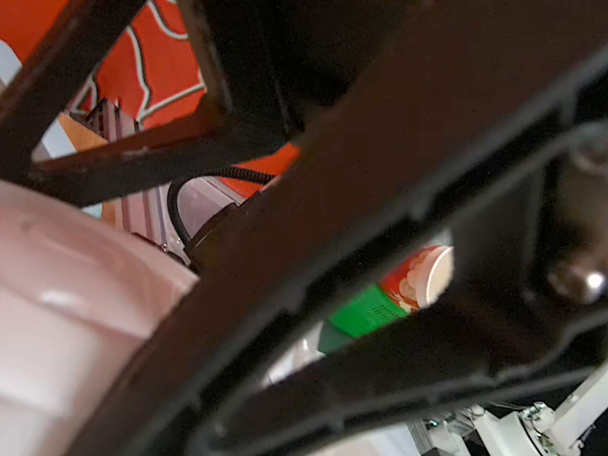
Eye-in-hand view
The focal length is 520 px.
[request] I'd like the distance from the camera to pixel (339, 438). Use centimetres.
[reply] 8.3 cm, roughly.
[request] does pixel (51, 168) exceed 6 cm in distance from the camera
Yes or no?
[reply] yes
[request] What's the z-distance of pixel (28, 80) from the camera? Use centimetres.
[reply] That's 10.5 cm.
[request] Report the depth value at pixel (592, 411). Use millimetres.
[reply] Estimated at 891 mm.
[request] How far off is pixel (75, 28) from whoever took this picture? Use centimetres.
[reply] Approximately 10.4 cm.
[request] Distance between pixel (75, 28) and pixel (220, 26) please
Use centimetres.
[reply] It comes to 3.7 cm.
